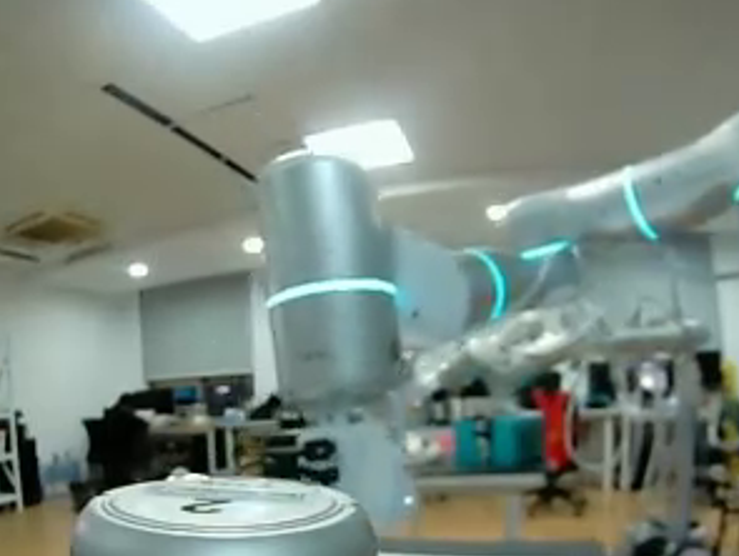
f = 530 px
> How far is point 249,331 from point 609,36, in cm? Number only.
453.5
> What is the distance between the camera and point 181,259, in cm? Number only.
526.5
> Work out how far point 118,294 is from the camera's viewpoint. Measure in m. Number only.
5.893
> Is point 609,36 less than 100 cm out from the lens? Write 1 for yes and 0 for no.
0
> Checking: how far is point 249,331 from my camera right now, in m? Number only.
5.575
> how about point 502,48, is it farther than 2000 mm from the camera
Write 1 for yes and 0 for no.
1
